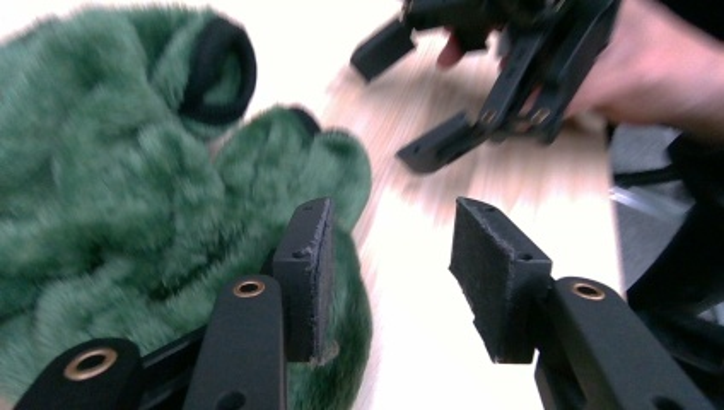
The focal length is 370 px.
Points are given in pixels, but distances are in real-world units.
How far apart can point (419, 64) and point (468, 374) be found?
0.730 ft

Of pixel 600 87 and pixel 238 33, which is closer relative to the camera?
pixel 238 33

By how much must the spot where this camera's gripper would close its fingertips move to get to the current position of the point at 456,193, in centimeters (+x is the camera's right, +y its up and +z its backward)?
(4.5, 1.4, -10.1)

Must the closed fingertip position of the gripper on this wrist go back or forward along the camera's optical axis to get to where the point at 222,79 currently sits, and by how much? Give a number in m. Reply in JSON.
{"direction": "forward", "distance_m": 0.044}

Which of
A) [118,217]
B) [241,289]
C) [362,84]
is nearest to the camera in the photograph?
[241,289]

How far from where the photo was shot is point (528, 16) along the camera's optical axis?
0.174m

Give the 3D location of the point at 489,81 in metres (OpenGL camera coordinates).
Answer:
(0.100, 0.098, -0.290)

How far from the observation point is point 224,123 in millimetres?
157

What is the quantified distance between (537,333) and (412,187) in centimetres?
14.3

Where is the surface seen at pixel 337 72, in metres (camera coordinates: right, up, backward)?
(-0.018, 0.093, -0.261)

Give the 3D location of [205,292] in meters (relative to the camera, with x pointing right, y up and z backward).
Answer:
(-0.047, -0.026, -0.110)

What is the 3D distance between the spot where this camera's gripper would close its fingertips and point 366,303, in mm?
36

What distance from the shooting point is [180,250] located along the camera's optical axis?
0.115 m

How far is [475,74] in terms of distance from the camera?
29.2 cm

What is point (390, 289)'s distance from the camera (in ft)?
0.562

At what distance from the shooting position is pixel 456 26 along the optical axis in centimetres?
21.8

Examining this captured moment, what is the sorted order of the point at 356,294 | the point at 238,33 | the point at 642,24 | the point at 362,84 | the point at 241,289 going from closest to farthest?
the point at 241,289 < the point at 356,294 < the point at 238,33 < the point at 642,24 < the point at 362,84

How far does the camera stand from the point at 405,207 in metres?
0.201

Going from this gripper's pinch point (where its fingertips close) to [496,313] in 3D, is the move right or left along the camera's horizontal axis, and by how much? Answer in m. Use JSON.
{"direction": "right", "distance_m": 0.019}

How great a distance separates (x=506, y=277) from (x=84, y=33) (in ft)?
0.477

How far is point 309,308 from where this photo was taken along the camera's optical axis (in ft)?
0.242

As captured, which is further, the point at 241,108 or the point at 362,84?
the point at 362,84

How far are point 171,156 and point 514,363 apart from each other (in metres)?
0.112

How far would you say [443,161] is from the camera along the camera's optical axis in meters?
0.193

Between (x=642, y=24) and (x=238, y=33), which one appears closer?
(x=238, y=33)

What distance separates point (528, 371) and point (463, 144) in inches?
4.26

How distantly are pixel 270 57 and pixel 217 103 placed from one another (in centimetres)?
11.8
